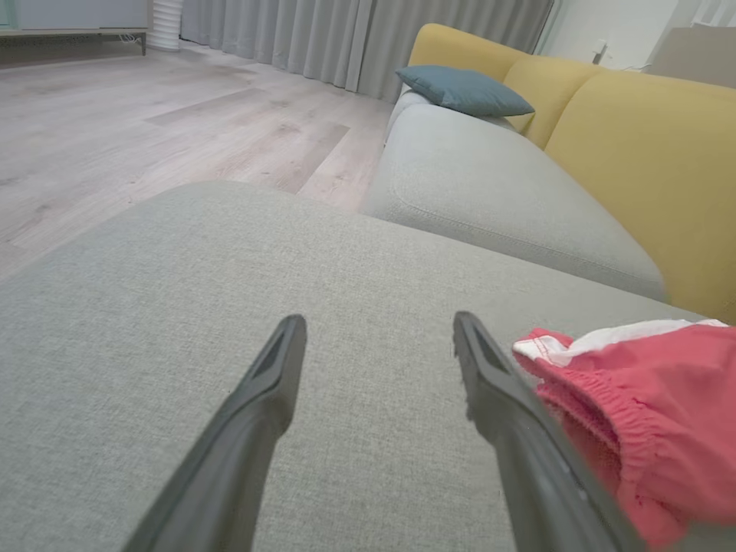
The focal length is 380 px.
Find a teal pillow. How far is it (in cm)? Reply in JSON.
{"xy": [464, 90], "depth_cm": 155.4}
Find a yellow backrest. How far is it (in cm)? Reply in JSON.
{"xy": [723, 169], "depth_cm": 67.0}
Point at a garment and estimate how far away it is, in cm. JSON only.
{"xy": [681, 449], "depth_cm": 17.5}
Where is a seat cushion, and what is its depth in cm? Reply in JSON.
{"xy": [471, 186], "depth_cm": 68.9}
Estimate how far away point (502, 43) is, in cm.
318.0
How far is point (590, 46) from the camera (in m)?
2.090
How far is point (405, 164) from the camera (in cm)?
76.3
